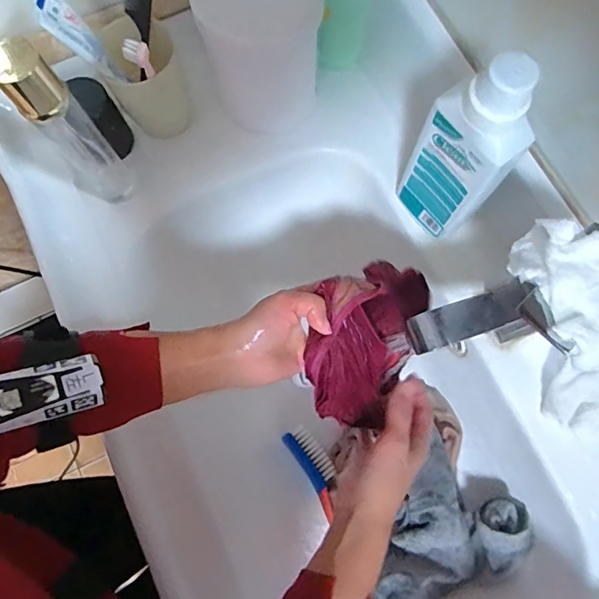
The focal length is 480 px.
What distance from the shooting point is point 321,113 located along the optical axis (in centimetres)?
53.8

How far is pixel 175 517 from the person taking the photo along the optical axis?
0.500 meters

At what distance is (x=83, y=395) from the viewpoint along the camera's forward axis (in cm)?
28.7

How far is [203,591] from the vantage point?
465 mm

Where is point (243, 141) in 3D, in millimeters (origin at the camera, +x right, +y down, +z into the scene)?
(-60, -169, 512)

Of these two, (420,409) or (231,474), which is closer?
(420,409)

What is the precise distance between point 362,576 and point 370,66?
0.473 m

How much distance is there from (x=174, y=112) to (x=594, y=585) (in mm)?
593

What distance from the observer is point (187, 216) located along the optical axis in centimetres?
51.2

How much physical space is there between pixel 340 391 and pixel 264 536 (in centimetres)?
20.3

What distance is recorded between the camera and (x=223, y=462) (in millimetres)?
525

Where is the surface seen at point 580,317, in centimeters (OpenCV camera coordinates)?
(17.0, 1.1, 28.9)

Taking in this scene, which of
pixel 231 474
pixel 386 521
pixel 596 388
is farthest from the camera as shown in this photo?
pixel 231 474

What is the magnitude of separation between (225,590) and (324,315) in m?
0.298

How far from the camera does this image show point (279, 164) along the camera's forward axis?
0.508m

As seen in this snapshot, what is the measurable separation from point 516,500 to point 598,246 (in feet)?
0.988

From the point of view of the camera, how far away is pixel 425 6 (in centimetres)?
46.4

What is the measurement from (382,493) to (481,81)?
298mm

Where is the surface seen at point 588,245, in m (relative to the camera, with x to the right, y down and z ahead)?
(0.179, -0.033, 0.296)

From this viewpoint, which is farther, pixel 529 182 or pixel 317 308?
pixel 529 182

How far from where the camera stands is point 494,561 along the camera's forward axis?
0.456m

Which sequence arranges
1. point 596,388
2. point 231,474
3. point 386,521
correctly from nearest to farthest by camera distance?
point 386,521 < point 596,388 < point 231,474
